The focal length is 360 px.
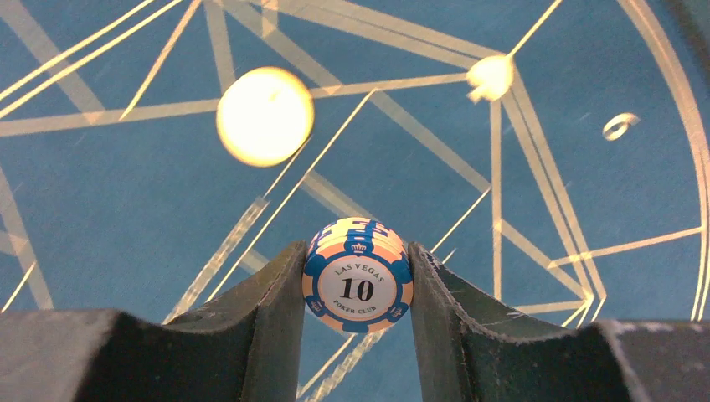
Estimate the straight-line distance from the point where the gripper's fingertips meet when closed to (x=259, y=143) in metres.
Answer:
0.097

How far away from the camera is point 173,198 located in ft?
0.695

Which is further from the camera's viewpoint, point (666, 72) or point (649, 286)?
point (649, 286)

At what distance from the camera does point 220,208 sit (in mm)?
213

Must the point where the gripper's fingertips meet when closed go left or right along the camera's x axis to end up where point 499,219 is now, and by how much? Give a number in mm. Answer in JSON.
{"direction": "right", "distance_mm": 84}

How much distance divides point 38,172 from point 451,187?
239 mm

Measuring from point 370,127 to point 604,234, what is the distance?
0.509ft

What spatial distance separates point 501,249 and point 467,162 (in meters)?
0.059

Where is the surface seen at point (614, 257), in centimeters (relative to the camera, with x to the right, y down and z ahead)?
(15.6, 3.2, 22.2)

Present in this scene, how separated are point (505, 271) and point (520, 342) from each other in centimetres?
20.8

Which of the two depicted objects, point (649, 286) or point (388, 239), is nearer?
point (388, 239)

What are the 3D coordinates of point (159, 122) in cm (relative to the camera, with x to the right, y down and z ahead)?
(-11.2, -4.6, 20.0)

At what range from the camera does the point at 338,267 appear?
4.57 inches

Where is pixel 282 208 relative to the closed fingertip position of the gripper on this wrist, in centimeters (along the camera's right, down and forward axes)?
(-4.5, -2.4, 6.6)

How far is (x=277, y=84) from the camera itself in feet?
0.636

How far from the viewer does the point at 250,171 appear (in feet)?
0.682

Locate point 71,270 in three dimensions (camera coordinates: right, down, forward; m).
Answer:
(-0.180, 0.040, 0.223)

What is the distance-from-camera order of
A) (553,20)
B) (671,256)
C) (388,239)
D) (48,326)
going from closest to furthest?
(48,326)
(388,239)
(553,20)
(671,256)

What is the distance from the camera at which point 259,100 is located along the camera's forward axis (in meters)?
0.195

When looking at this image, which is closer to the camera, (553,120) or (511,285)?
(553,120)

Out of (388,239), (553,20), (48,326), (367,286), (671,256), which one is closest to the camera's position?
(48,326)

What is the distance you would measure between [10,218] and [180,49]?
0.481 feet

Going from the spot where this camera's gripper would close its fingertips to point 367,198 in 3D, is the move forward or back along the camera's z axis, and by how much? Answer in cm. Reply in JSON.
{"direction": "forward", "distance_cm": 6.4}

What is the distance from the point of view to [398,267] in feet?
0.385

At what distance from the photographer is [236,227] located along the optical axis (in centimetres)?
21.6

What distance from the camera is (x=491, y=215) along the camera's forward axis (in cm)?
21.5

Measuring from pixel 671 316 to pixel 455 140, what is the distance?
0.612ft
